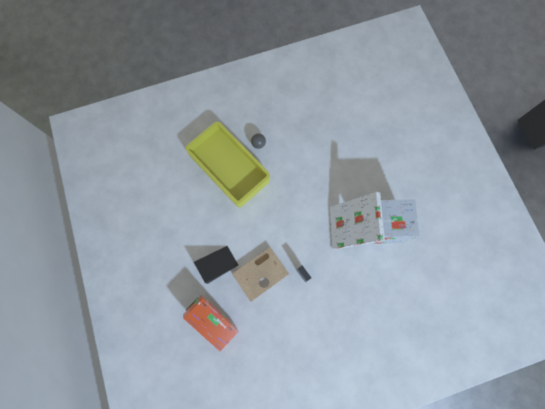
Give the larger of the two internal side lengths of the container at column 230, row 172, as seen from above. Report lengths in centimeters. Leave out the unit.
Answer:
21
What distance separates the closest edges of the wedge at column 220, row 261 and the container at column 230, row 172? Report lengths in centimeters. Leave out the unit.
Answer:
11
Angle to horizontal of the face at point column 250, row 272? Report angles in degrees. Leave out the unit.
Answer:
0
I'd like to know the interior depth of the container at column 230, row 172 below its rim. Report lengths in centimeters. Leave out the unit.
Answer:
3
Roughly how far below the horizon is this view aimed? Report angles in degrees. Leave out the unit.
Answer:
76
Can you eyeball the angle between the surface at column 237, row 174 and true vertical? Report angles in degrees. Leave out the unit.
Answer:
90
